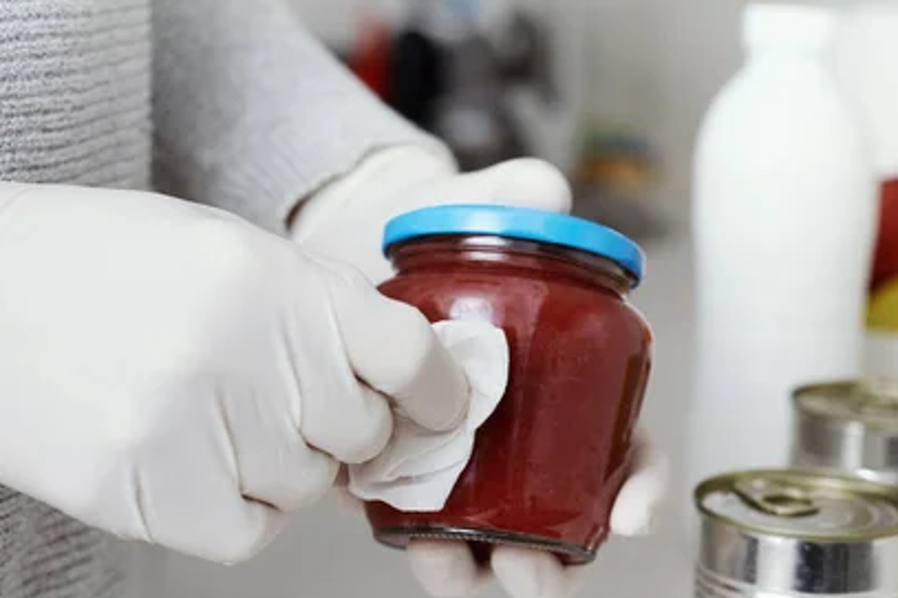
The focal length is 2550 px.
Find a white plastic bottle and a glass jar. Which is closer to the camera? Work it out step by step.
White plastic bottle: at (775, 239), depth ≈ 109.6 cm
Glass jar: at (548, 369), depth ≈ 82.0 cm
Compare the depths: 82.0 < 109.6
Answer: glass jar
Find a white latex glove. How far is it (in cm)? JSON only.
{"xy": [358, 243], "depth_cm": 97.9}
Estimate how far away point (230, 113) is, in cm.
99.5
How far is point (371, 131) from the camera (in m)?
1.00
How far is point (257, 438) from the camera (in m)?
0.79
